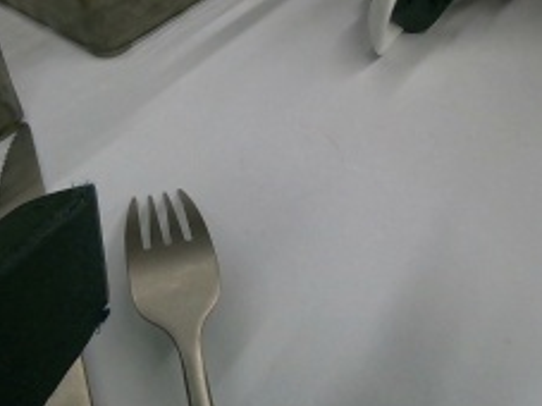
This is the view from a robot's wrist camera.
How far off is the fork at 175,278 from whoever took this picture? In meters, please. It's about 0.146 m away.
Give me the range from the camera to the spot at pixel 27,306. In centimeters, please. About 6.8 cm from the camera.
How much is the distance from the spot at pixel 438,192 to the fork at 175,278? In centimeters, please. Approximately 10.6 cm.
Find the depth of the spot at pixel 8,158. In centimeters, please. 19.3 cm from the camera.
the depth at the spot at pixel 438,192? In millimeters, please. 195 mm from the camera.
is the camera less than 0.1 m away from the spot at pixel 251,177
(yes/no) no
